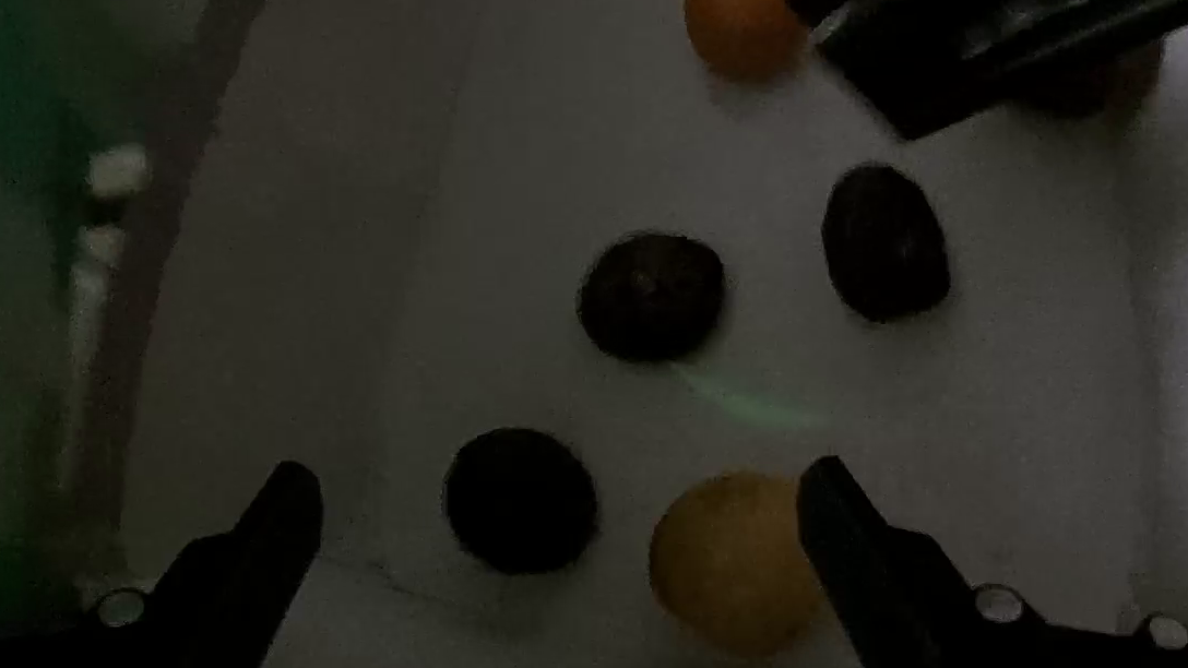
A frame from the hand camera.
If the yellow fruit @ column 729, row 561 were spun around to face directly away from the dark fruit @ column 520, row 502, which side of the picture would it be facing, right or left?
Right

If I put my fingers on the right side of the yellow fruit @ column 729, row 561, from the camera's view, are they between the yellow fruit @ column 729, row 561 and the dark fruit @ column 520, row 502?
No

